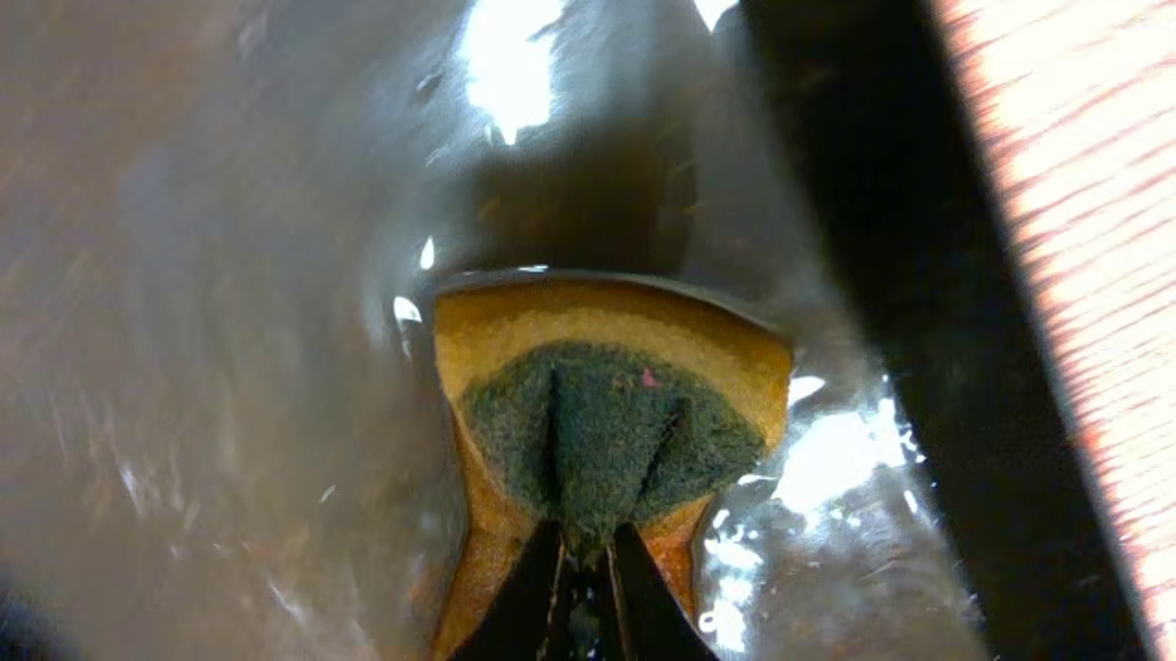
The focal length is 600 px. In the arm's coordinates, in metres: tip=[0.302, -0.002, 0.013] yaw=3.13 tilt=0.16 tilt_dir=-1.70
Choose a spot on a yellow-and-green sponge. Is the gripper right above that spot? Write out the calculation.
Yellow-and-green sponge: pixel (607, 397)
Spot straight below the gripper: (580, 489)
Gap right in the picture ≈ 0.004 m
Gap up in the picture ≈ 0.024 m
Picture right, in the arm's axes = (cos(yaw), sin(yaw)) = (cos(3.13), sin(3.13)) = (-1.000, 0.012)
Picture up, in the arm's axes = (-sin(yaw), cos(yaw)) = (-0.012, -1.000)
Move = gap right × picture right + gap up × picture up = 0.004 × (-1.000, 0.012) + 0.024 × (-0.012, -1.000) = (-0.004, -0.024) m
Target = tip + move = (0.302, -0.002) + (-0.004, -0.024) = (0.298, -0.026) m
Length of the move = √((-0.004)² + (-0.024)²) = 0.024 m
Lined up (within 0.02 m)? 0.024 ≥ 0.02, so no
